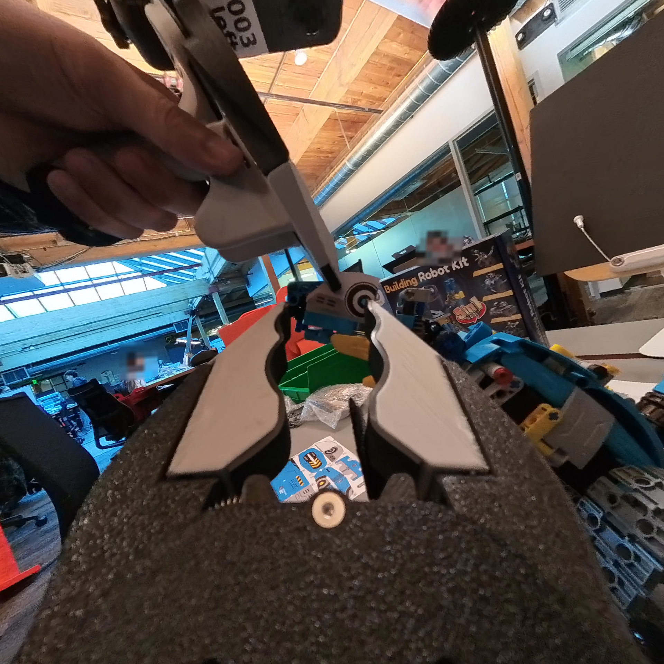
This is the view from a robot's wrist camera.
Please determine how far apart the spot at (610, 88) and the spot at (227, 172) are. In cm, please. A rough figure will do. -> 54 centimetres
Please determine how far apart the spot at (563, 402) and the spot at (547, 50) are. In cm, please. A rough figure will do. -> 425 centimetres
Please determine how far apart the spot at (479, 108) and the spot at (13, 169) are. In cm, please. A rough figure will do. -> 440 centimetres
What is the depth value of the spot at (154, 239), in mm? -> 4849 millimetres
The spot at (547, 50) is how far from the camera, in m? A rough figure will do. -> 2.70 metres
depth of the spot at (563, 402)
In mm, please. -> 142 millimetres
